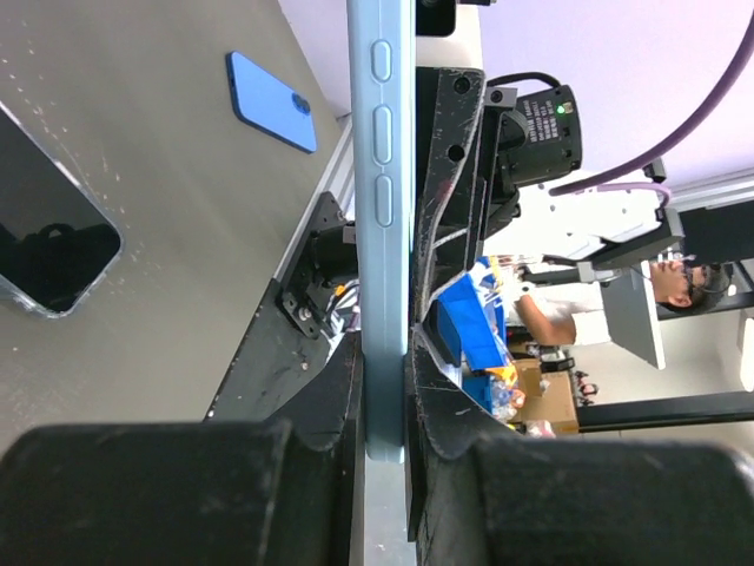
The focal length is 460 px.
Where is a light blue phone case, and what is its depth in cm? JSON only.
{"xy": [381, 24], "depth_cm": 9.2}
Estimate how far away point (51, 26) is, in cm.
28.4
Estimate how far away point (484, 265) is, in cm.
102.5
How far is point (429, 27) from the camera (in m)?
0.221
